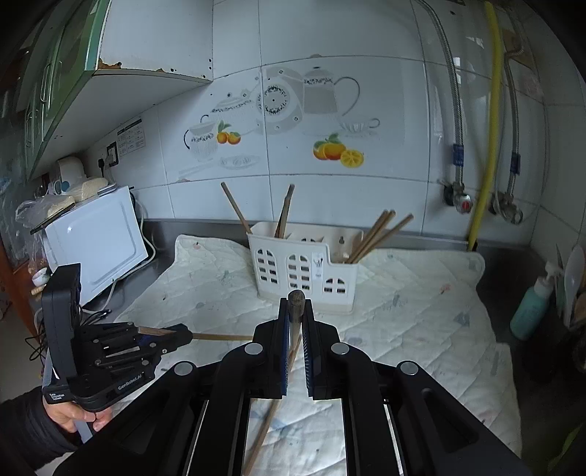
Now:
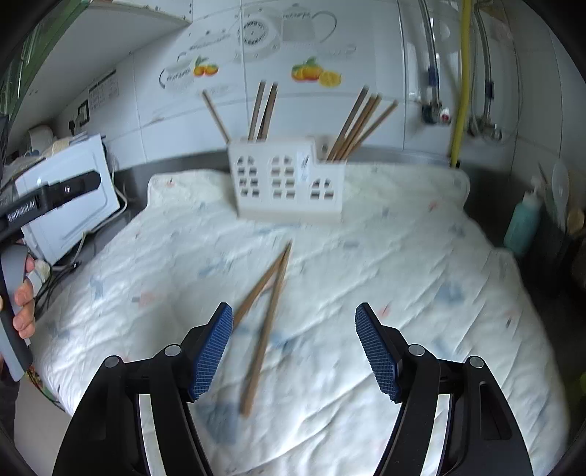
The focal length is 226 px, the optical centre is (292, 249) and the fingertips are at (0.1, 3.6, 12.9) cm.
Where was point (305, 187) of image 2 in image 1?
[319, 283]
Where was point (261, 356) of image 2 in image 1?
[264, 434]
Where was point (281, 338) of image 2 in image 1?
[281, 423]
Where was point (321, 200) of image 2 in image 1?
[334, 294]
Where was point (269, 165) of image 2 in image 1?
[286, 260]
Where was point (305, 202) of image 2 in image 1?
[319, 294]
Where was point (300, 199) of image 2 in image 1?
[315, 291]
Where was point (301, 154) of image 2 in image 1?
[316, 255]
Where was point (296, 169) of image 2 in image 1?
[311, 267]
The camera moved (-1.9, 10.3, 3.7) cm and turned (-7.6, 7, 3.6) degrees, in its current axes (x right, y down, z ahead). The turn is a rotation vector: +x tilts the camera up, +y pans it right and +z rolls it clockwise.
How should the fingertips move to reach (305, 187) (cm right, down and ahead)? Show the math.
Match in image 1: (319, 283)
Lens distortion: small
Corrected for the turn = (319, 283) rotated by (7.6, -7, -3.6) degrees = (292, 252)
Disparity in y = 252 - 187 = 65 px
Pixels from centre = 252 - 249 = 3 px
Depth = (focal length · move down - pixels from centre · move ahead) / disparity = (226 · 10.3 - 3 · 3.7) / 65 = (2327.8 - 11.1) / 65 = 2316.7 / 65 = 35.6 cm
Right of the camera ≈ 2.1 cm
Down from the camera ≈ -10.0 cm
Offset = (right, down, depth) - fingertips = (2.1, -10.0, 35.6) - (0.1, 3.6, 12.9) = (2.0, -13.6, 22.7) cm
Between the fingers? no
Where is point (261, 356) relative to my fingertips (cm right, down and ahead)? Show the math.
Match in image 1: (264, 434)
Lens distortion: too large to triangulate
Depth by eye ≈ 19.0 cm
Right of the camera ≈ -2.8 cm
Down from the camera ≈ 9.8 cm
Offset = (right, down, depth) - fingertips = (-2.8, 9.8, 19.0) - (0.1, 3.6, 12.9) = (-2.9, 6.2, 6.1) cm
Between the fingers? no
